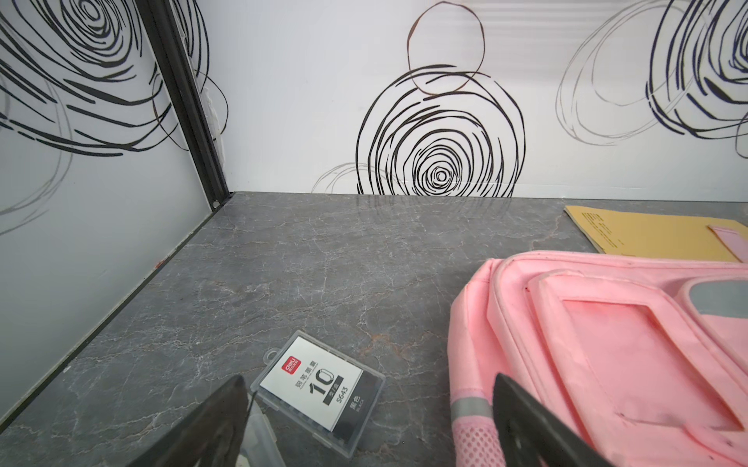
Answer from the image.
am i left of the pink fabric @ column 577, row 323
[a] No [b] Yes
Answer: b
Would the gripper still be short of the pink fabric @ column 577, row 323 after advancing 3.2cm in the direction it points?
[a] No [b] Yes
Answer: b
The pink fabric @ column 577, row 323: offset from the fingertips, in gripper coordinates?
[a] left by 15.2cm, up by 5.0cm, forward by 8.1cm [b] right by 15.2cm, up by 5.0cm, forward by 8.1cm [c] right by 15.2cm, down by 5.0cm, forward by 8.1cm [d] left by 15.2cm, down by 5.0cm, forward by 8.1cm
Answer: c
